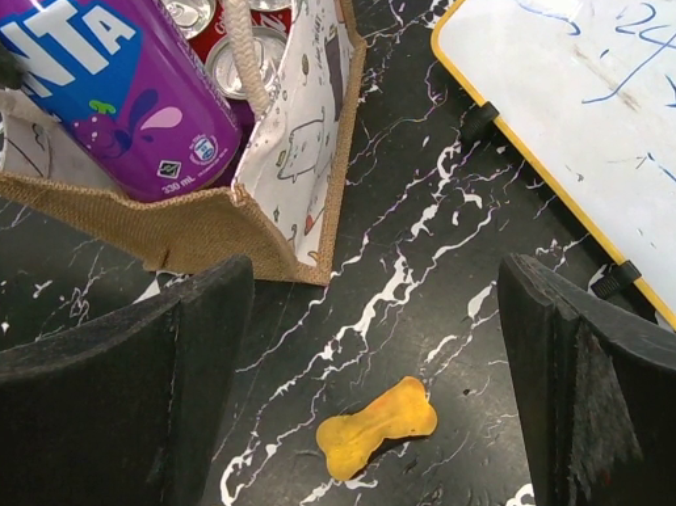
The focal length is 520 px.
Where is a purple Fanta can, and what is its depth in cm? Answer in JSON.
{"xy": [71, 4], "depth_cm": 17.3}
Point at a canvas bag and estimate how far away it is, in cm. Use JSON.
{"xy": [276, 216], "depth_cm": 28.9}
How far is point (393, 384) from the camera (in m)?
0.342
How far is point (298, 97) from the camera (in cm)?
28.6
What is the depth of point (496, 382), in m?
0.339
